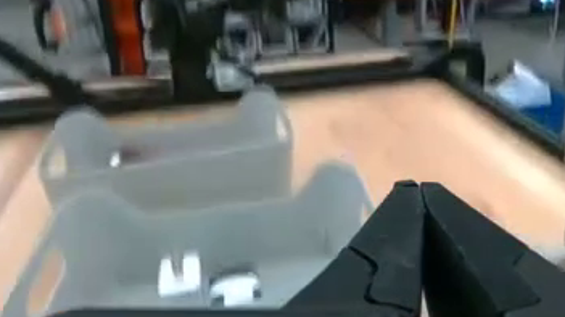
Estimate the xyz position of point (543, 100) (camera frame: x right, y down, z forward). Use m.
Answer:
(1.092, -0.238, 2.042)

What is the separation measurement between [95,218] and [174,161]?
0.063 m

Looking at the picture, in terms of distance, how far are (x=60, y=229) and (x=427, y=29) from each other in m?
3.450

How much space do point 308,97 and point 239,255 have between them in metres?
0.372

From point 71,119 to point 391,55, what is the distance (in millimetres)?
498

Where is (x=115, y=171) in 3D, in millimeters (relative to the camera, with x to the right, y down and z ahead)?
(-114, 8, 390)

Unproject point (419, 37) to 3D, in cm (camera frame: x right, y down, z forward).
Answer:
(94.9, -83.6, 348.3)

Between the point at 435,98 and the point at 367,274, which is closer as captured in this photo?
the point at 367,274

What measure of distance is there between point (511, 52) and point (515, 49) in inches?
3.82

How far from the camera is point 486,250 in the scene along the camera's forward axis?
0.070 metres

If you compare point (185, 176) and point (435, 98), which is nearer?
point (185, 176)

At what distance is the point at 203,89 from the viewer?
0.711 m

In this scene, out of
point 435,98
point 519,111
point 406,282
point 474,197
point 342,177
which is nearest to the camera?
point 406,282

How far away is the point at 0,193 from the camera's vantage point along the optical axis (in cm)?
54.2

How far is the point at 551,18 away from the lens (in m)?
3.652

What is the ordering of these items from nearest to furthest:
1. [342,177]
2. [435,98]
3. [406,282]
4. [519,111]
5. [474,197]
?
1. [406,282]
2. [342,177]
3. [474,197]
4. [519,111]
5. [435,98]

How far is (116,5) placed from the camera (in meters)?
2.245

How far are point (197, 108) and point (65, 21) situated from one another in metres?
2.075

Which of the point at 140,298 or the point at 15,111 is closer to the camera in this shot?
the point at 140,298

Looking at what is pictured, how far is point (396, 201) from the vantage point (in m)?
0.092

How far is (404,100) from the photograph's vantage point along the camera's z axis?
0.684 m

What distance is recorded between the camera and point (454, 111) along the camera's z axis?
25.12 inches

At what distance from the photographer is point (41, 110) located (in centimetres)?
69.8
